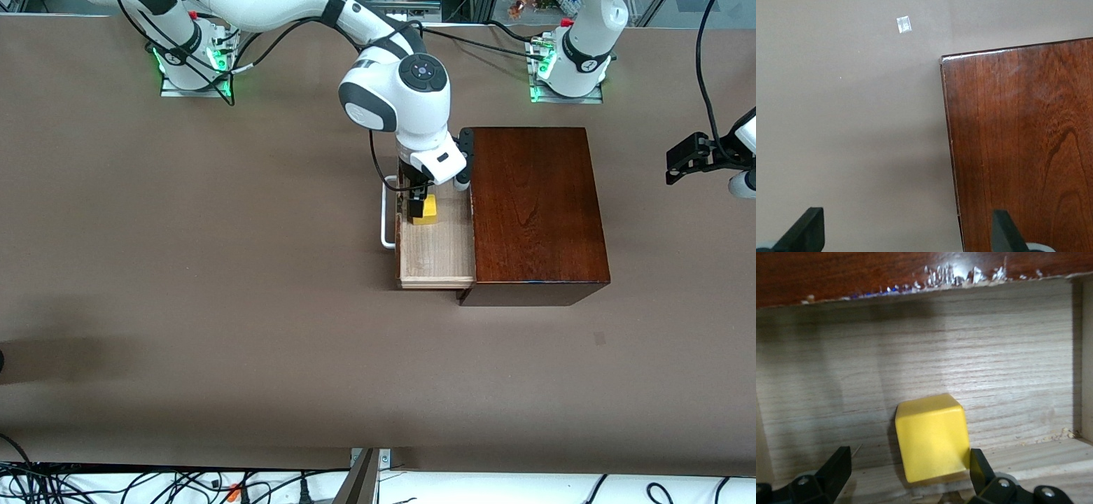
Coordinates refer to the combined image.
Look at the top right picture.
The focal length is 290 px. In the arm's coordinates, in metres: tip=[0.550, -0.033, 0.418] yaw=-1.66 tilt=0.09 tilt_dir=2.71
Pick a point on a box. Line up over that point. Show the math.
Box: at (1049, 150)
Spot straight below the gripper: (927, 103)
Gap right in the image ≈ 0.167 m
Gap up in the image ≈ -0.034 m
Image right, in the arm's axes = (cos(yaw), sin(yaw)) = (cos(-1.66), sin(-1.66)) = (-0.089, -0.996)
Image up, in the arm's axes = (-sin(yaw), cos(yaw)) = (0.996, -0.089)
Move = gap right · image right + gap up · image up = 0.167 · (-0.089, -0.996) + (-0.034) · (0.996, -0.089) = (-0.049, -0.163) m
Target = tip + move = (0.550, -0.033) + (-0.049, -0.163) = (0.501, -0.196) m
Length of the move = √((-0.049)² + (-0.163)²) = 0.170 m
Lined up before moving (within 0.02 m)? 0.170 ≥ 0.02, so no
